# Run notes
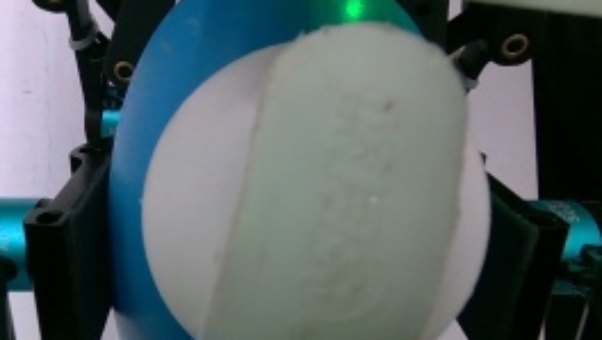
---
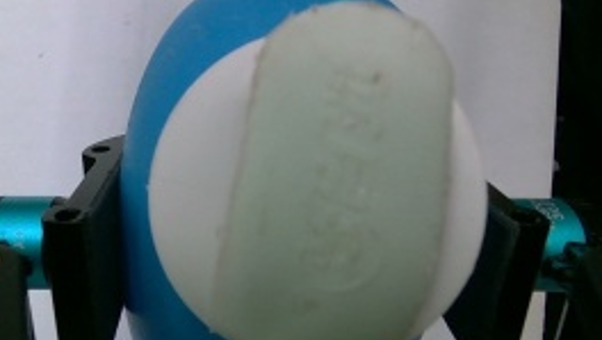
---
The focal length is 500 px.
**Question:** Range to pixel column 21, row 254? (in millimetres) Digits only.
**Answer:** 70

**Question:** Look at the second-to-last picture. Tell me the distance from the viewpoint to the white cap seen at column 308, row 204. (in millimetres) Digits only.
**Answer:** 58

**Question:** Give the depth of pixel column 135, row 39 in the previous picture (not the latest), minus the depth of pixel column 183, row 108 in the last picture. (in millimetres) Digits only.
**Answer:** 85

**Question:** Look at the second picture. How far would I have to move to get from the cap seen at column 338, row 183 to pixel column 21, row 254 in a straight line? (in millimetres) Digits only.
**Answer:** 49

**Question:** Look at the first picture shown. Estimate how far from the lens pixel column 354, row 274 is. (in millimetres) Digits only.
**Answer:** 61

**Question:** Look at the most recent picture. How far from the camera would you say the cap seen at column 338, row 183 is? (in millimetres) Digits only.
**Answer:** 60

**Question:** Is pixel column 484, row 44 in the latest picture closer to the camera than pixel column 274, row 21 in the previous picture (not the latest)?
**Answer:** no

